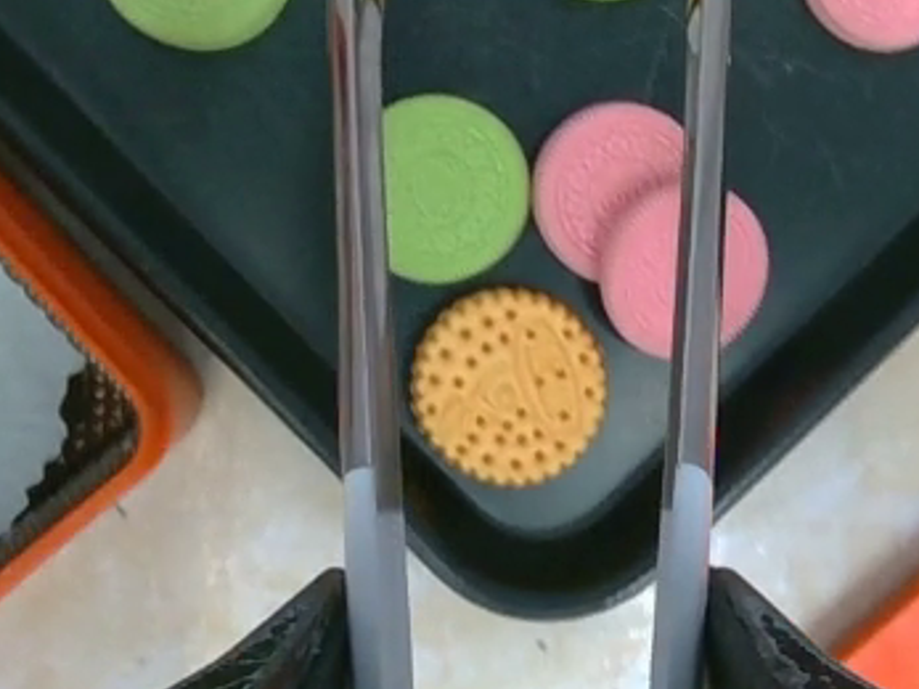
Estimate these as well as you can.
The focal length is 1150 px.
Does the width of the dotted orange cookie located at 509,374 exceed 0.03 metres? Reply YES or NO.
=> YES
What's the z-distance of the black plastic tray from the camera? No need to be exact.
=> 0.30 metres
